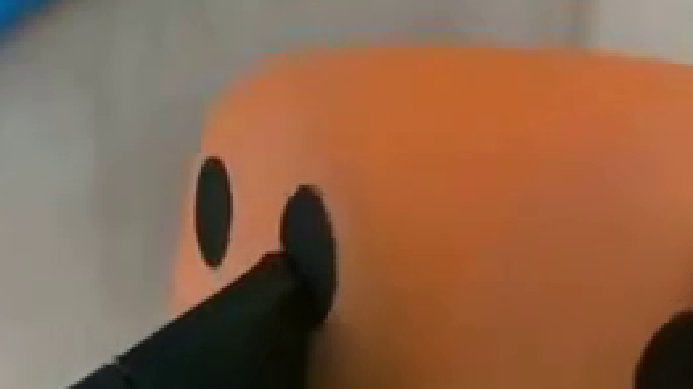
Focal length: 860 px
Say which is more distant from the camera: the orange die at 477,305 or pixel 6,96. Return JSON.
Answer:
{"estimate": "pixel 6,96"}
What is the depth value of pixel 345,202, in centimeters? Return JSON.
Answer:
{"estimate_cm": 9}
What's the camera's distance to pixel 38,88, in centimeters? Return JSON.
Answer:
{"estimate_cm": 17}
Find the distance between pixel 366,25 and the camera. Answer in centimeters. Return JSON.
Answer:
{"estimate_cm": 17}
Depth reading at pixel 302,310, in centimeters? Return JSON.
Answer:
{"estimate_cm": 10}
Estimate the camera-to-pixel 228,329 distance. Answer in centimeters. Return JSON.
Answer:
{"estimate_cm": 8}
